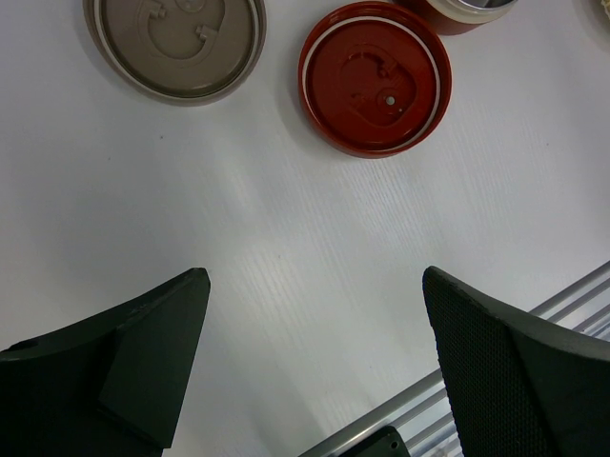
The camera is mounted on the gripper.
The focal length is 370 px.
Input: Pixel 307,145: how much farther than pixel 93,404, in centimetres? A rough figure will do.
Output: Estimated 22 cm.
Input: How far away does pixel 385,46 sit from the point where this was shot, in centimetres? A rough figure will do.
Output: Close to 29 cm.
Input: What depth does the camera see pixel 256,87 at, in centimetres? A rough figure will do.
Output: Approximately 28 cm.
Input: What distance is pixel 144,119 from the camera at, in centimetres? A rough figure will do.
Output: It's 26 cm away.
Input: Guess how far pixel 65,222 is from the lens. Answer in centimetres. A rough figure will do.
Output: About 26 cm from the camera.
